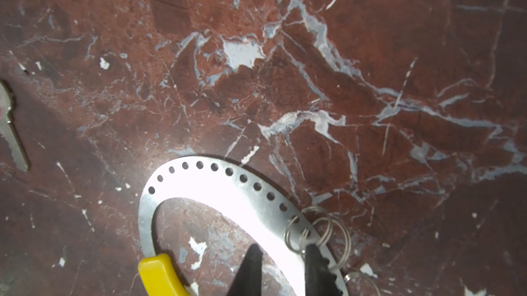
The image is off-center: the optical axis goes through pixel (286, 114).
Vector, fingertips to the silver key, camera axes x right, y up, z backward, inches. (-6.4, 1.9, -1.8)
